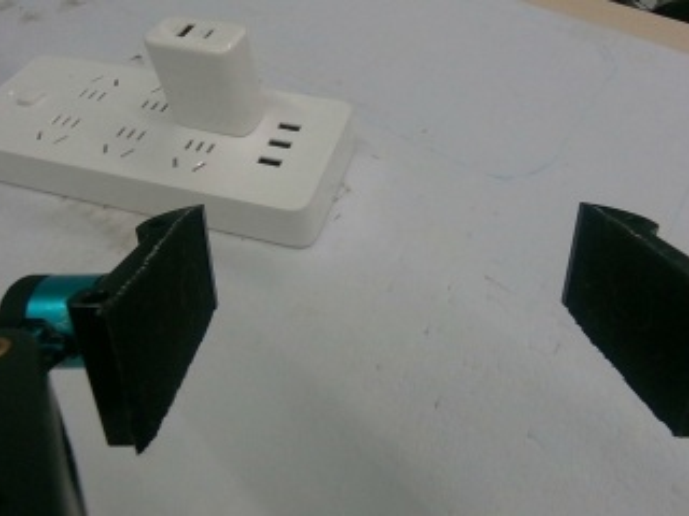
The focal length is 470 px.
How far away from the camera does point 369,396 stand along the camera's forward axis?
19.5cm

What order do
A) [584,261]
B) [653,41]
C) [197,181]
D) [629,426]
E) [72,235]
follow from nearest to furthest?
[584,261]
[629,426]
[197,181]
[72,235]
[653,41]

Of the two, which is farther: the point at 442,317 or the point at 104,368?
the point at 442,317

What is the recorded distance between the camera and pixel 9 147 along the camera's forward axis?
0.251 m

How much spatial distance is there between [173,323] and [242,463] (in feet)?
0.369

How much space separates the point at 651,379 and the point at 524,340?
12.8cm

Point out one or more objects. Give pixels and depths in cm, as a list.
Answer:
- strip (113, 138): 25.3 cm
- cube (203, 74): 22.3 cm

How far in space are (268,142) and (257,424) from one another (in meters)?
0.140

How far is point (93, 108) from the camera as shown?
0.883 ft

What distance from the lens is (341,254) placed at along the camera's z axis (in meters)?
0.239

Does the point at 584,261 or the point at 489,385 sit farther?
the point at 489,385

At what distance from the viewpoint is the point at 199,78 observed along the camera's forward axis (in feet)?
0.743

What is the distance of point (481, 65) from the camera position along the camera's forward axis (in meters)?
0.334

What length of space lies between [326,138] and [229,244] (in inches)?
2.95

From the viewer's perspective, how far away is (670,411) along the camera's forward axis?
7.8cm

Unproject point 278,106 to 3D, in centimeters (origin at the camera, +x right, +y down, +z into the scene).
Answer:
(-3.7, -8.6, 26.4)

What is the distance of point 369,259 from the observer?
236 millimetres

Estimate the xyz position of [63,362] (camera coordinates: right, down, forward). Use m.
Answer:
(-0.047, 0.017, 0.079)
